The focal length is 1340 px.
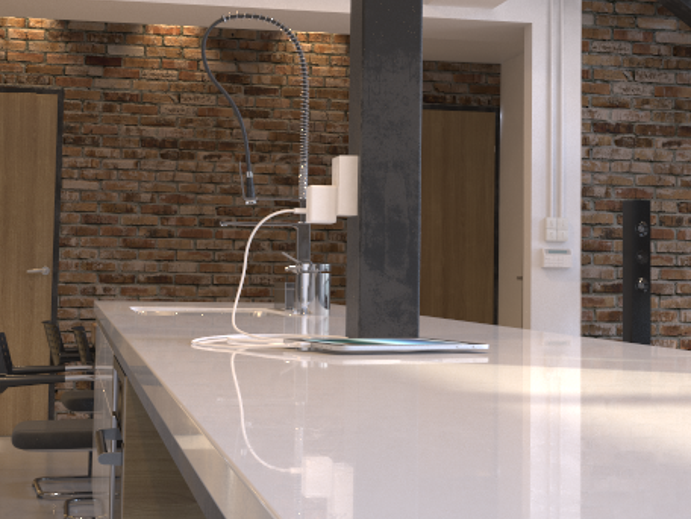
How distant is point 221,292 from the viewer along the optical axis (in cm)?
852

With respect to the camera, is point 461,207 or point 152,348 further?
point 461,207

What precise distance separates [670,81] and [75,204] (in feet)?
12.0

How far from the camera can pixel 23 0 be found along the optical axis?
6700 millimetres

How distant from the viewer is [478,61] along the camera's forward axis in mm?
8806

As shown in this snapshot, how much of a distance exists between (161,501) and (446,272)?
6607 mm

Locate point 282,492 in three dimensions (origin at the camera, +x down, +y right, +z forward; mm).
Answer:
(112, -30, 660)

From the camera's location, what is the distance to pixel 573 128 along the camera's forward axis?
7137 mm

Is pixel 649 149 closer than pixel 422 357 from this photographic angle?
No

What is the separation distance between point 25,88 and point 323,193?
649cm

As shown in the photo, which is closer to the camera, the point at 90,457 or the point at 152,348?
the point at 152,348

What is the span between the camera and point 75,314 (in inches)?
328

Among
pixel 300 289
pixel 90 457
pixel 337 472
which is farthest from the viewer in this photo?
pixel 90 457

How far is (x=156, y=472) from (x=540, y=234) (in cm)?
503

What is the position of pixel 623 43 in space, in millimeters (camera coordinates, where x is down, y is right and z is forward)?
(-1165, 1500, 7195)

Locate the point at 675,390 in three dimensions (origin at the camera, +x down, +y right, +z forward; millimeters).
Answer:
(124, 314, 1293)

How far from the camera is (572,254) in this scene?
23.3 ft

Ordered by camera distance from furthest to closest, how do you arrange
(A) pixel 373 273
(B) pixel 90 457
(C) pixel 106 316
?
(B) pixel 90 457 → (C) pixel 106 316 → (A) pixel 373 273

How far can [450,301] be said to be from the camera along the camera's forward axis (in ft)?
28.9

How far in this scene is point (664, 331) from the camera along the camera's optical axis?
7.23 meters

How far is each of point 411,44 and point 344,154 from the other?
653 centimetres

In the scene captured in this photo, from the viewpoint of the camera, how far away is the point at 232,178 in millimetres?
8532

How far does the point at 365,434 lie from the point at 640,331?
6053mm
